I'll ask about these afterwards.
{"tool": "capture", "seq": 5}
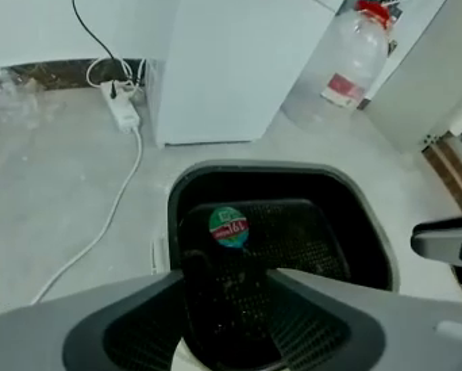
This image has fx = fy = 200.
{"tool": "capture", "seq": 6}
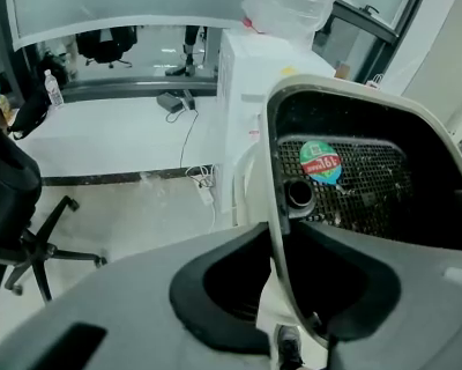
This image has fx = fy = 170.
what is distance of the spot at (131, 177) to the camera 1043 mm
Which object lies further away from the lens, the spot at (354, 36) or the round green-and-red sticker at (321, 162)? the spot at (354, 36)
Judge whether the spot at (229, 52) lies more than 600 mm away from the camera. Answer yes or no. no
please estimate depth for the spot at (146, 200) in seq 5 404 mm
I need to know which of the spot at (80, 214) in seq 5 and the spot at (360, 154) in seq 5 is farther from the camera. the spot at (360, 154) in seq 5
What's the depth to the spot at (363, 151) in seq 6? 168 mm
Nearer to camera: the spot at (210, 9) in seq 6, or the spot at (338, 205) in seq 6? the spot at (338, 205) in seq 6
